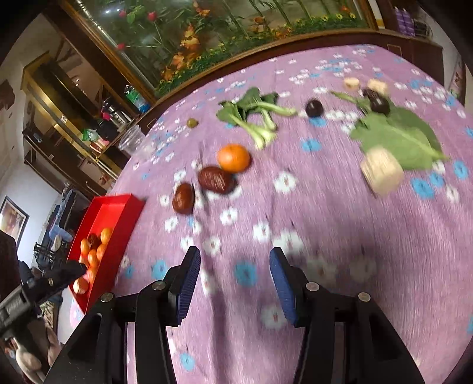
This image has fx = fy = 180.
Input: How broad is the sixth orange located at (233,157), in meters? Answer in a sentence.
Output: The real-world width of the sixth orange located at (233,157) is close to 0.036 m.
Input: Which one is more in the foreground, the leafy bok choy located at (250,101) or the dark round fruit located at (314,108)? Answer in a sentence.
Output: Checking the leafy bok choy located at (250,101) against the dark round fruit located at (314,108), the one with less depth is the dark round fruit.
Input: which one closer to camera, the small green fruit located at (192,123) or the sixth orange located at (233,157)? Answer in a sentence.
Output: Of the two, the small green fruit located at (192,123) and the sixth orange located at (233,157), the one nearest the camera is the sixth orange.
